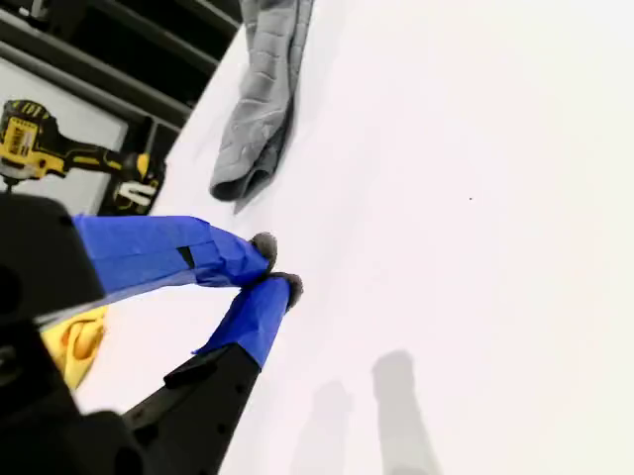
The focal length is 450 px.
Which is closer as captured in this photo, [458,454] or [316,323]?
[458,454]

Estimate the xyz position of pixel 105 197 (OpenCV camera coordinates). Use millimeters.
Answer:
(-498, -91, 1044)

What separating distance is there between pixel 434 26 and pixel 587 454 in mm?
198

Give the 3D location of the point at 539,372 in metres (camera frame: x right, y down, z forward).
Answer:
(0.062, 0.039, 0.128)

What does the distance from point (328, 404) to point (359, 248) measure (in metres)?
0.071

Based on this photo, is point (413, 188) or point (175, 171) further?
point (175, 171)

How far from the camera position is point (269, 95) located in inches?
13.55

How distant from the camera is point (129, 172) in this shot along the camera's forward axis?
0.569 m

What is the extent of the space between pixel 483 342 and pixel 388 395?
0.044m

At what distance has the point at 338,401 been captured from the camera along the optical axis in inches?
7.45

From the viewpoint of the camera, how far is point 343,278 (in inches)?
8.50

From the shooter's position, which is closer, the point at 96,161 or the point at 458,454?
the point at 458,454

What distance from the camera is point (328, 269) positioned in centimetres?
22.8

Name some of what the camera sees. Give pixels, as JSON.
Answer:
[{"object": "towel", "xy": [263, 109]}]

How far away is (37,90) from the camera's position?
1.027 metres

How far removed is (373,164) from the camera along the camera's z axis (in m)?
0.229

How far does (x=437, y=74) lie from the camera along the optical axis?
21.2cm

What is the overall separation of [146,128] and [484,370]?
3.611ft
